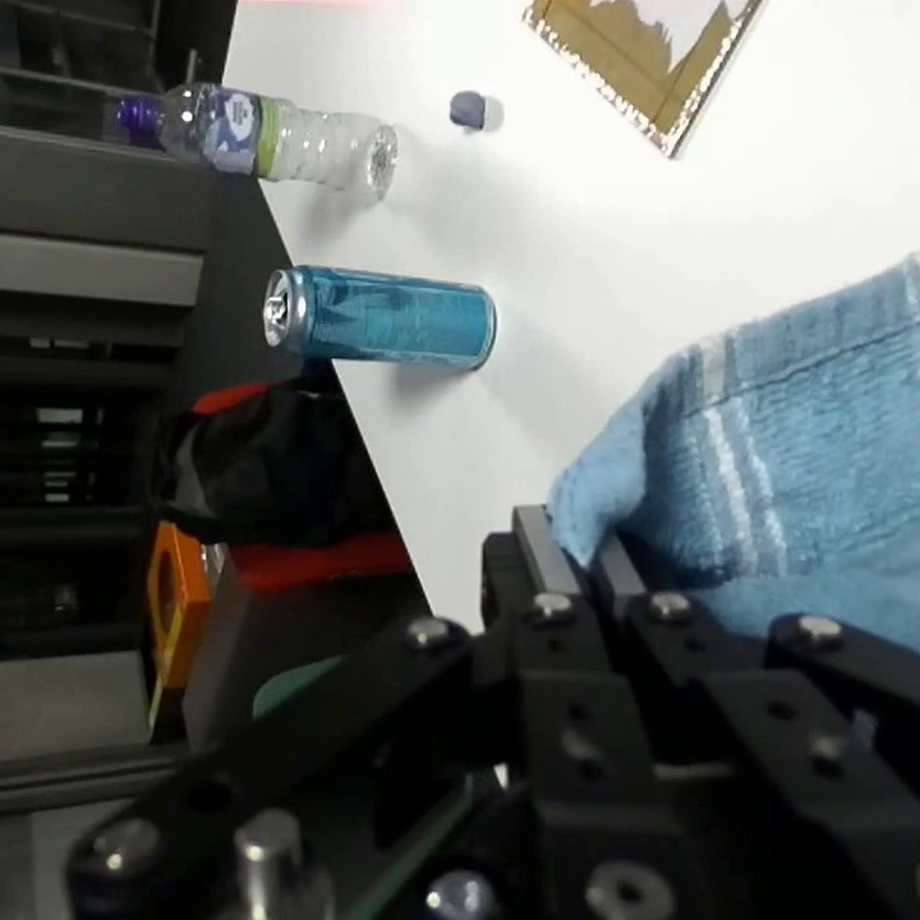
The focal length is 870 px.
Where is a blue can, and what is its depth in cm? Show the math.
Position in the image: (395, 316)
Edges: (264, 309), (496, 326)
Size in the image = √((496 - 264)² + (326 - 309)²) = 233 px
Actual size ≈ 17.2 cm
Depth = focal length · actual size / size in the image = 870 · 17.2 / 233 = 64.2 cm
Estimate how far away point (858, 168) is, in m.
0.390
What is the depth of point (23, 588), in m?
5.220
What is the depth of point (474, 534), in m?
0.682
